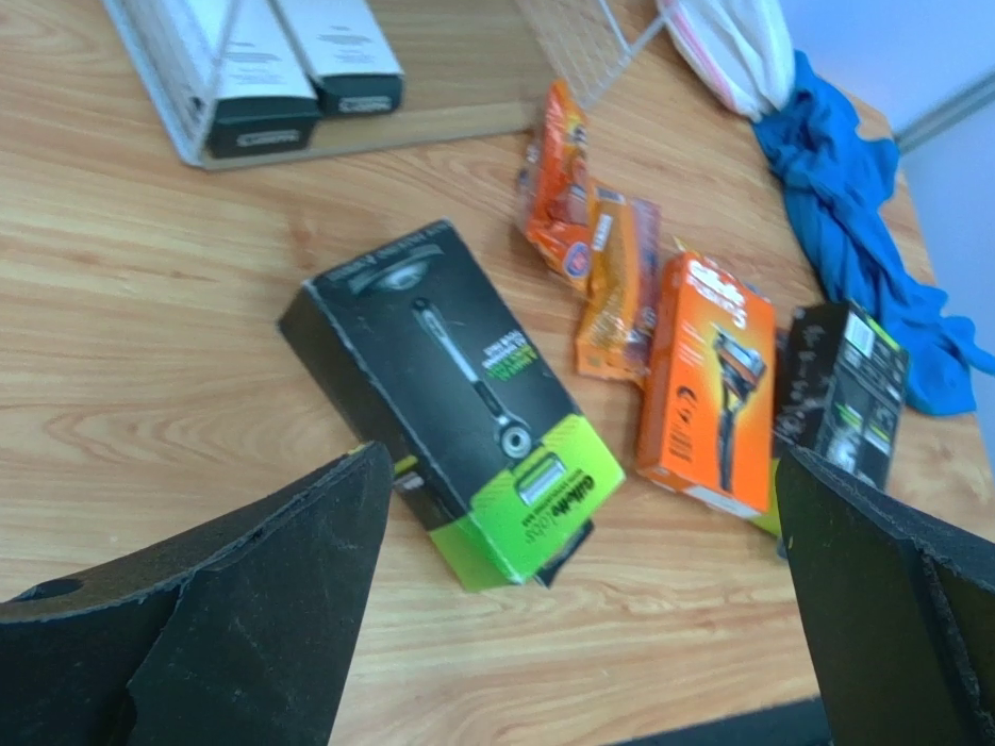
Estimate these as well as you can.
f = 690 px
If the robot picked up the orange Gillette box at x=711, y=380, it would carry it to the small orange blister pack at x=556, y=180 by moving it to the left in the frame.
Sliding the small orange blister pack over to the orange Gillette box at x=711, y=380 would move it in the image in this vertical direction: down.
